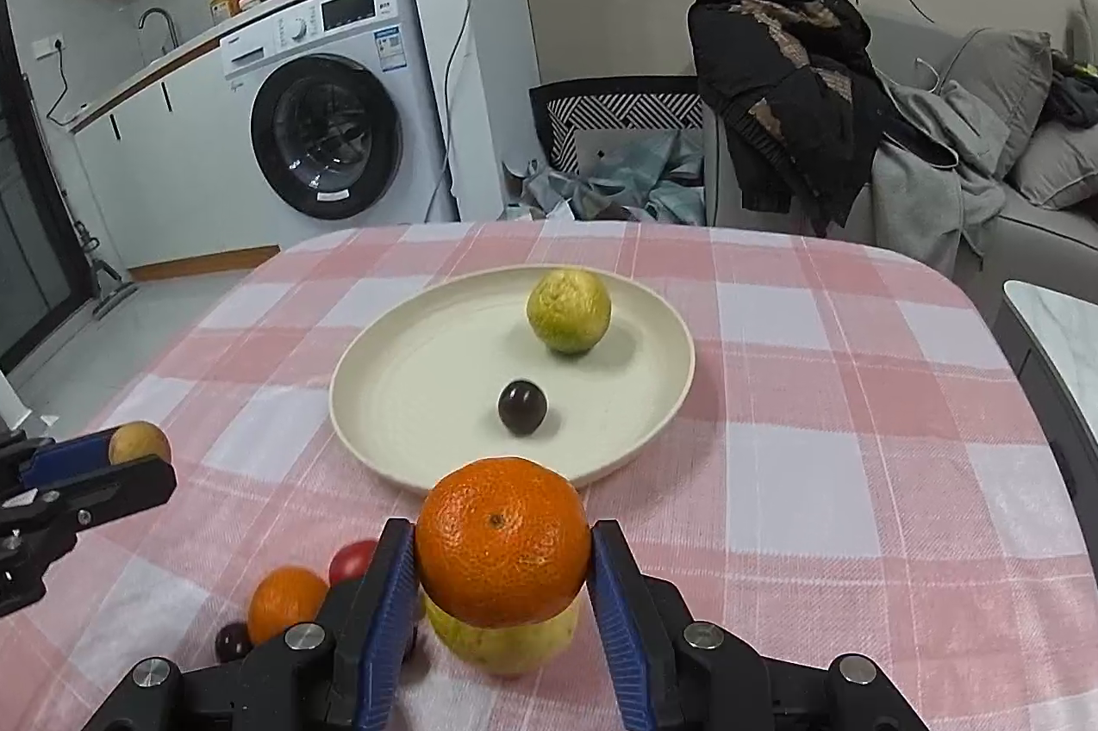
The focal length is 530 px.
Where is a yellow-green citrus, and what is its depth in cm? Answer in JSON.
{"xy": [569, 310], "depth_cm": 26.6}
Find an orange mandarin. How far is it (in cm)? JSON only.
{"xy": [500, 554], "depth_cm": 9.9}
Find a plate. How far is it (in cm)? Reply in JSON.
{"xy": [407, 416], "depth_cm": 27.7}
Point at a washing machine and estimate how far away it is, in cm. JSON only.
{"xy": [338, 145], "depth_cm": 131.5}
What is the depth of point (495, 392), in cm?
27.9
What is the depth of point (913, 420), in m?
0.210
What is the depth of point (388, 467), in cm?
24.2
